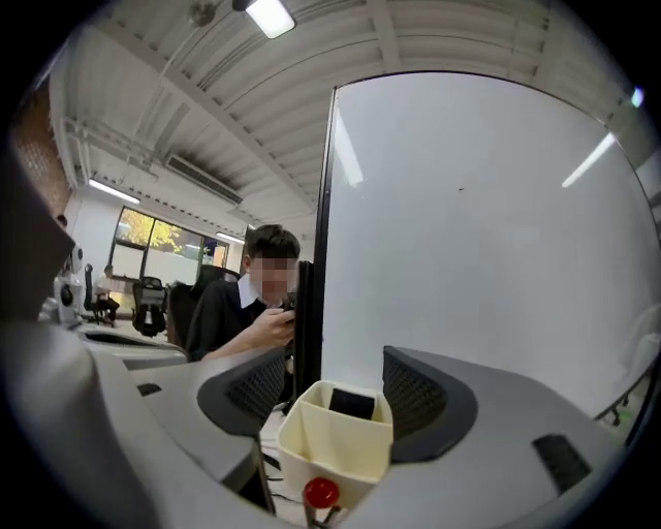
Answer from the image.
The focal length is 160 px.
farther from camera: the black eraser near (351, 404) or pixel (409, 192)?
pixel (409, 192)
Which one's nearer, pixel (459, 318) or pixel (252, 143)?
pixel (459, 318)
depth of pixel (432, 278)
around 17.1 cm
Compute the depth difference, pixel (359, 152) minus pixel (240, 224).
around -302.9 cm
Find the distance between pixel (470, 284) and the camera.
around 15.2 cm
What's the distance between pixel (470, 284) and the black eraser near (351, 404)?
around 20.2 cm
